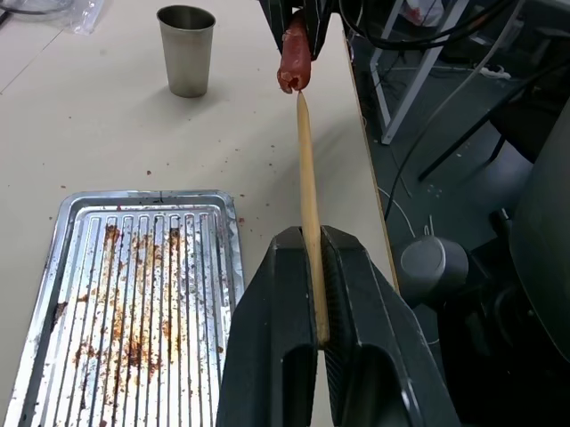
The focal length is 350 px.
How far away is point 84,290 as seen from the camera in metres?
0.249

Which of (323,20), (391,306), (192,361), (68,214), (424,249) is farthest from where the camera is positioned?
(424,249)

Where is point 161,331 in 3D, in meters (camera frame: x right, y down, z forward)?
(-0.083, 0.080, 0.240)

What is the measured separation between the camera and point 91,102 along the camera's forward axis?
386 millimetres

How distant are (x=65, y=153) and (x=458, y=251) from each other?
46.8cm

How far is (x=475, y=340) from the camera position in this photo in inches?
15.24

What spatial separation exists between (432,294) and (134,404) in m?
0.372

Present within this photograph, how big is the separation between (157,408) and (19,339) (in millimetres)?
102

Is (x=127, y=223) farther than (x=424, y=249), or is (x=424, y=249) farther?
(x=424, y=249)

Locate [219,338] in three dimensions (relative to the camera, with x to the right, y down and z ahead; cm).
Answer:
(-4.4, 8.6, 24.3)

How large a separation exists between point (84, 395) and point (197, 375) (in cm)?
6.6

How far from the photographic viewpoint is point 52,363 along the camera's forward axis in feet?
0.712

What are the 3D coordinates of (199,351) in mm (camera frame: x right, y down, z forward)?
(-56, 93, 236)

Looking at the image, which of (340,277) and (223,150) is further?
(223,150)

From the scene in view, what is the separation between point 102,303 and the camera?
0.245m

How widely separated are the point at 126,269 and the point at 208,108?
0.225 meters

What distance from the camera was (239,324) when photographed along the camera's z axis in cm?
6.6

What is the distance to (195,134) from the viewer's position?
380 mm

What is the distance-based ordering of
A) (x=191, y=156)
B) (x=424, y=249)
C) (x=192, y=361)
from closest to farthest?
(x=192, y=361), (x=191, y=156), (x=424, y=249)

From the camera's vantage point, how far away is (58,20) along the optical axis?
18.95 inches

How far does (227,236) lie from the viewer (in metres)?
0.296

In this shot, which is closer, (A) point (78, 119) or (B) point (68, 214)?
(B) point (68, 214)

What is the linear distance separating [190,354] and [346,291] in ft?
0.655
